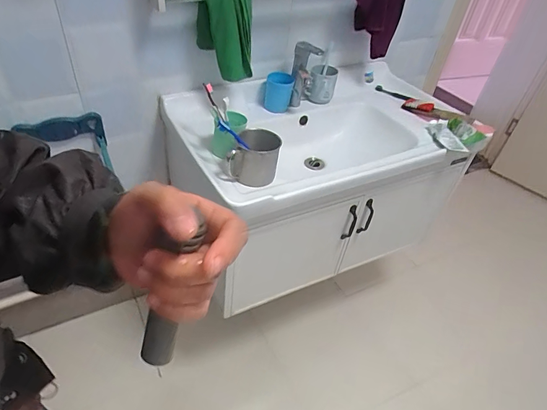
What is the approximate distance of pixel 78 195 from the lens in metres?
0.312

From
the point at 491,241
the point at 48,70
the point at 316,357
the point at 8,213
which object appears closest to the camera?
the point at 8,213

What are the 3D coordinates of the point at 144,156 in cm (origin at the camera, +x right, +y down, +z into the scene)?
(-36.1, -13.5, 102.3)

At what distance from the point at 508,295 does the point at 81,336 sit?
165.2 centimetres

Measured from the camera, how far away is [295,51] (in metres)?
1.053

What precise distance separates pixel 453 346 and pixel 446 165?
0.828 m

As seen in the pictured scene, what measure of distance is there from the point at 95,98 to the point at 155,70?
0.560 ft

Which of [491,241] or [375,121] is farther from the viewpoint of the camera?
[491,241]

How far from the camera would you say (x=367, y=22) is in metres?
1.042

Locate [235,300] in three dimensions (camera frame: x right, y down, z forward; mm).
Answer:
(-104, 254, 1002)

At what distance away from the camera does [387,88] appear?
1.261 m

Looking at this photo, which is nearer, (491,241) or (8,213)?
(8,213)

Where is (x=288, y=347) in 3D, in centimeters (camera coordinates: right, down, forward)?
(5.6, 56.5, 150.7)

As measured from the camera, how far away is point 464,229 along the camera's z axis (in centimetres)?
172.9

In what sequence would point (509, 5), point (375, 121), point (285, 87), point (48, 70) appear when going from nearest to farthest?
point (48, 70) → point (285, 87) → point (375, 121) → point (509, 5)

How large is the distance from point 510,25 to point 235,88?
79.66 inches

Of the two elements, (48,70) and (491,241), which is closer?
(48,70)

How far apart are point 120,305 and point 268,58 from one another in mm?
1026

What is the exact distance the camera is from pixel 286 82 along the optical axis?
1.019 m

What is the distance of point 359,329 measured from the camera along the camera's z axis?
1.572 meters

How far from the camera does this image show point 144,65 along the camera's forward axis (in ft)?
3.137

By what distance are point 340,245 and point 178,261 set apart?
0.879 meters

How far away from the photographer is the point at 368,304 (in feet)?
5.371
